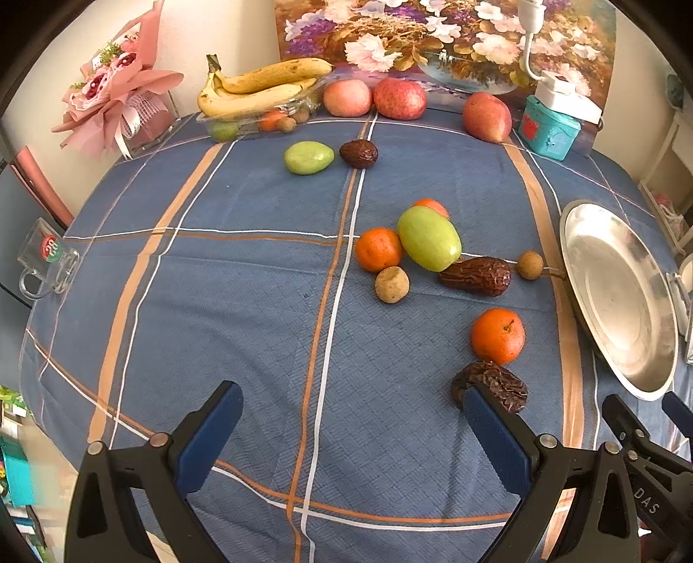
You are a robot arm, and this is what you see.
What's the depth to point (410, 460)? 147 millimeters
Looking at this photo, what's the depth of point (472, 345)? 177 millimeters
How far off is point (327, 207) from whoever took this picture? 240 millimeters
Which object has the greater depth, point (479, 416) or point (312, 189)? Point (312, 189)
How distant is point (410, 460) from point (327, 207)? 222 millimeters
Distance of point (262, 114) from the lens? 282 millimeters
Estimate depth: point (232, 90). 280 millimeters
